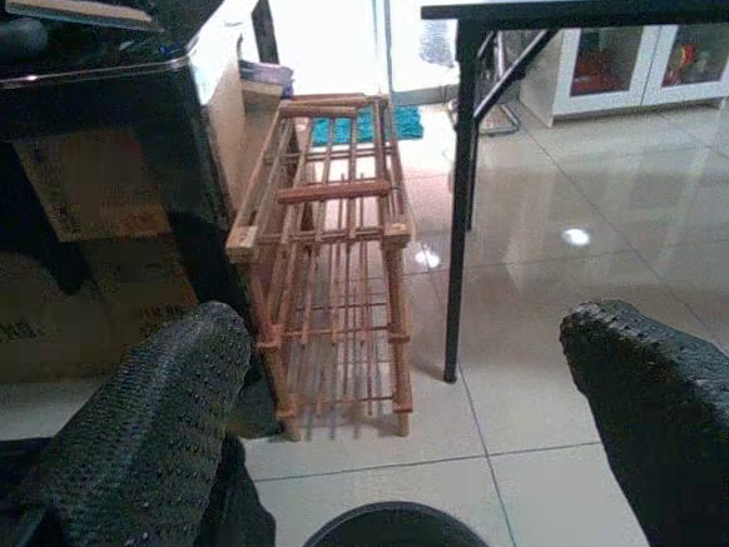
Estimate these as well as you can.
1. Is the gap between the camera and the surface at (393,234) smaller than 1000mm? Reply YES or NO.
YES
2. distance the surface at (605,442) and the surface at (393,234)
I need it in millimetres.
~536mm
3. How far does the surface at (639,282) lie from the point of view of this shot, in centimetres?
Looks like 113.9cm.
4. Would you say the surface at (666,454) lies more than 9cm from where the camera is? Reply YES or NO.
NO
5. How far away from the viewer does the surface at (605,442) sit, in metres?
It's about 0.087m away.
